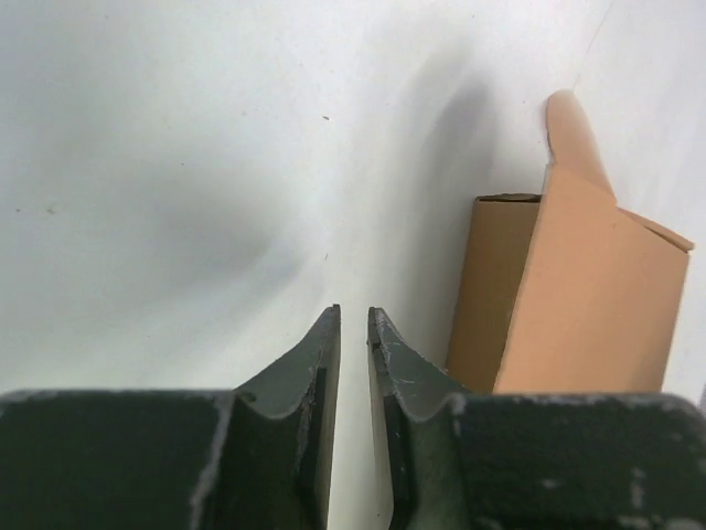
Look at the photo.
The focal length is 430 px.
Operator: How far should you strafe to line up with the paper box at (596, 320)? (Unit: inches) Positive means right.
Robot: +4.7
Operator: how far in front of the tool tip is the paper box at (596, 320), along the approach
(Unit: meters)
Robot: 0.033
